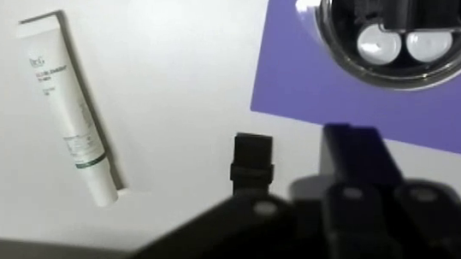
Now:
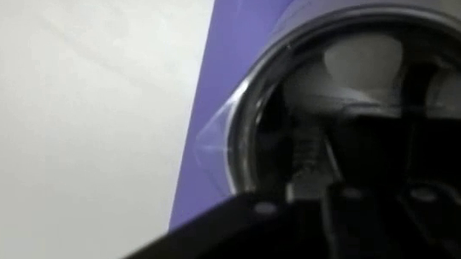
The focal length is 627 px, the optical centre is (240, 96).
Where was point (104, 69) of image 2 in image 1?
out of view
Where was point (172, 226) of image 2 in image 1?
[254, 91]
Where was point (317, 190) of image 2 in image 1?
moved
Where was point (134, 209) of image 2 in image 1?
[227, 81]
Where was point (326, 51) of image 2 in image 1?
out of view
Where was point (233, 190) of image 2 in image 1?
[318, 33]
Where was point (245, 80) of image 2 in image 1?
out of view
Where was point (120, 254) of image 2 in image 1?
[217, 115]
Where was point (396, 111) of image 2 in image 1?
out of view
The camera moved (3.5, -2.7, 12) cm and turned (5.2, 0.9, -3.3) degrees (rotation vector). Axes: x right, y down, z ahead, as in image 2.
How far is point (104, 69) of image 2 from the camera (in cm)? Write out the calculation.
In image 1: out of view, so can't triangulate
Estimated depth ≈ 28.1 cm
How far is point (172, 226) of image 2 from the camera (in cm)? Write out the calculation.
In image 1: (254, 91)
Lens distortion: small
Without the rotation = (254, 91) rotated by (-5.2, -0.9, 3.3) degrees = (243, 149)
Shift in y = 149 - 226 = -77 px
Pixels from centre = 149 - 96 = 53 px
Depth = (focal length * move down - pixels from centre * move ahead) / shift = (627 * (-2.7) - 53 * 12) / (-77) = (-1692.9 - 636) / (-77) = -2328.9 / (-77) = 30.2 cm
